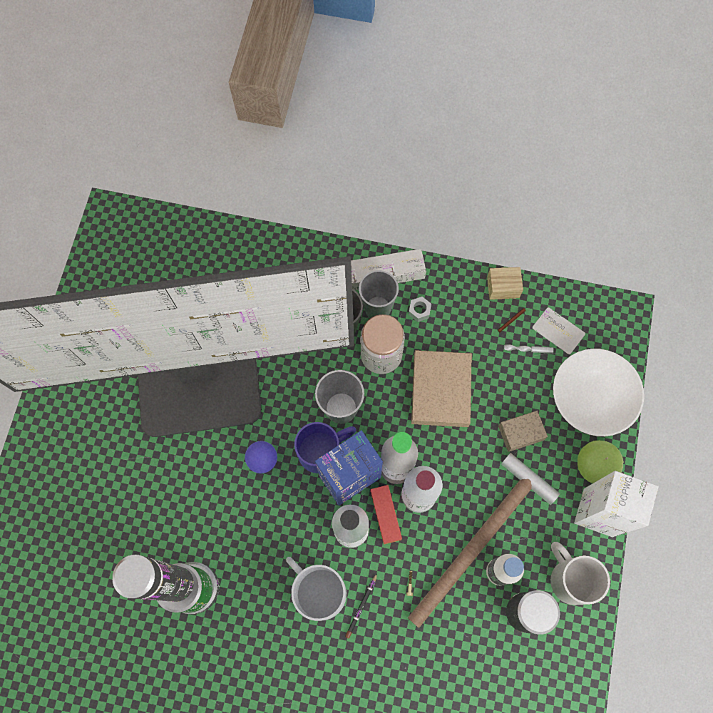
[INFO] estimated depth of the box seen at 349,468: 4.4 ft
[INFO] the bottle seen at 505,570 depth estimate: 4.3 ft
[INFO] the card seen at 558,331 ↔ the box seen at 349,468 distance: 1.7 ft
[INFO] distance from camera to the card seen at 558,331: 5.2 ft
[INFO] distance from pixel 547,36 to pixel 692,140: 1.9 ft
[INFO] distance camera to pixel 547,36: 9.1 ft
